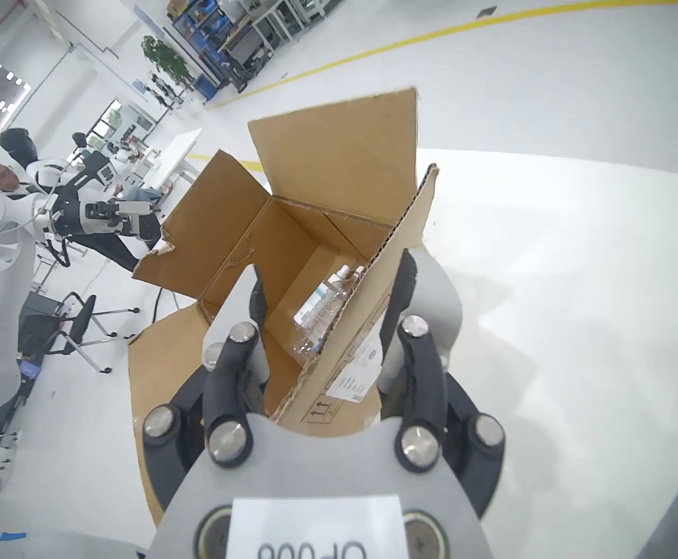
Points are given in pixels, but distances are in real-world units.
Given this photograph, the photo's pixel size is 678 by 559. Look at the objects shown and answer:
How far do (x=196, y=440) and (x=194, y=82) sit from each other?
20.779 ft

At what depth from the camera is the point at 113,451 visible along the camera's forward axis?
1.667 meters

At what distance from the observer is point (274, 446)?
57 mm

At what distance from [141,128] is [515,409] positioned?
6795 millimetres

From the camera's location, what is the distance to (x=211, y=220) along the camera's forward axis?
14.20 inches

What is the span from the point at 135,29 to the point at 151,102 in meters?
1.279

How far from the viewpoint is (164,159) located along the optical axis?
217.3 cm

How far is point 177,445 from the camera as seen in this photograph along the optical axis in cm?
6.3

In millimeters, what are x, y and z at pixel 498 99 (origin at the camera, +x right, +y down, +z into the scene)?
(921, -913, 1286)

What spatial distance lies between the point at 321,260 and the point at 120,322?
3.126 m

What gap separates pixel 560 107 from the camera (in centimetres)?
106.5

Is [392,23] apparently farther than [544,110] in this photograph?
Yes

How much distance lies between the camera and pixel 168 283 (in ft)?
1.159

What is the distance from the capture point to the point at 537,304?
29.2cm

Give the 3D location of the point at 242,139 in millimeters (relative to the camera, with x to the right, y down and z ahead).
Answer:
(-997, -1498, 2919)

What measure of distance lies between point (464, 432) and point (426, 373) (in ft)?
0.059

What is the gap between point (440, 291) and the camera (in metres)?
0.090

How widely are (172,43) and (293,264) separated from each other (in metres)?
6.043

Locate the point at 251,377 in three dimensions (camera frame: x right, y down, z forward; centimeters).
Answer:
(-2.5, 3.5, 8.2)

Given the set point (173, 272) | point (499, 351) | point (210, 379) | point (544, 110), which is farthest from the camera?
point (544, 110)

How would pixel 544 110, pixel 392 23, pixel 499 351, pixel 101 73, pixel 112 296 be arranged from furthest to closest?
1. pixel 101 73
2. pixel 112 296
3. pixel 392 23
4. pixel 544 110
5. pixel 499 351

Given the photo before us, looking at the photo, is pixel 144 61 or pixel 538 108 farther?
pixel 144 61

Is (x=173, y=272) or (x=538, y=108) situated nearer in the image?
(x=173, y=272)
